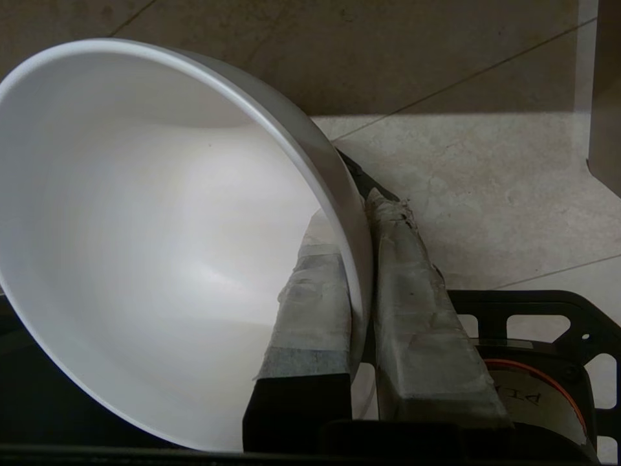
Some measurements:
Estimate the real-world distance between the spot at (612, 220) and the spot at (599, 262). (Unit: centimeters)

7.0 centimeters

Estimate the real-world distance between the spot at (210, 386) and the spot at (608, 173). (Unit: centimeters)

52.6 centimeters

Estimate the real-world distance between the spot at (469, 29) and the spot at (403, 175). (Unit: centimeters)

22.7 centimeters

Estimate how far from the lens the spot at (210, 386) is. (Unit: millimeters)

137 millimeters

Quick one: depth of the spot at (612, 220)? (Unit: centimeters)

60.5 centimeters

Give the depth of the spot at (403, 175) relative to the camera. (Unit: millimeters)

678 millimeters

